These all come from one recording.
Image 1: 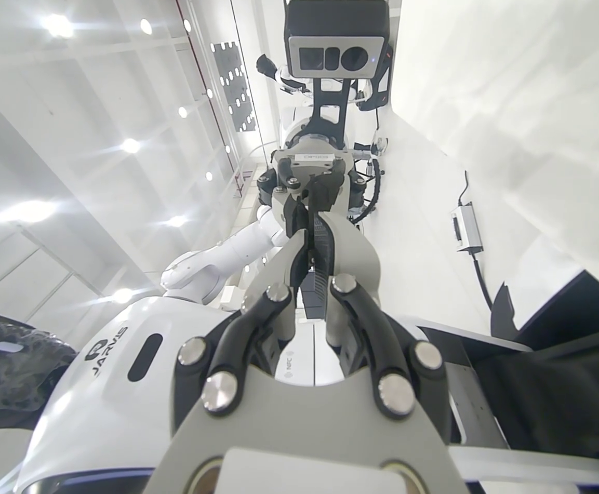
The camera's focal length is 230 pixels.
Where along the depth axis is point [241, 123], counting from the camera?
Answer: 7.24 m
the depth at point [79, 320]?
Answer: 4.35 m
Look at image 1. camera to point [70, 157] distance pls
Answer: 3.91 m
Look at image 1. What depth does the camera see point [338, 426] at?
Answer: 0.06 m
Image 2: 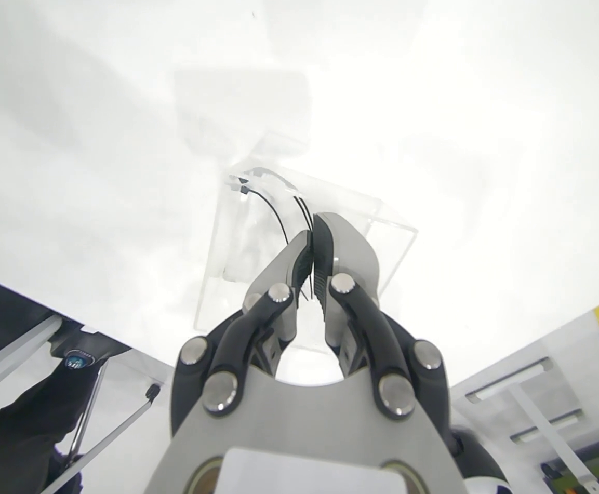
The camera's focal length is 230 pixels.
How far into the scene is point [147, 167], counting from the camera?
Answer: 0.14 m
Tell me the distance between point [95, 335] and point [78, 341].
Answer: 0.05 m
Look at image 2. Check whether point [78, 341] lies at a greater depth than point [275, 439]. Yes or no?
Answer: yes
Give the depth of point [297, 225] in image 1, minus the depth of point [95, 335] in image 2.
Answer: -0.49 m
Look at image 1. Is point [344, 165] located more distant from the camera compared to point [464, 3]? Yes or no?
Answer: no
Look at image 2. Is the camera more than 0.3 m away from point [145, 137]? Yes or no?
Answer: no
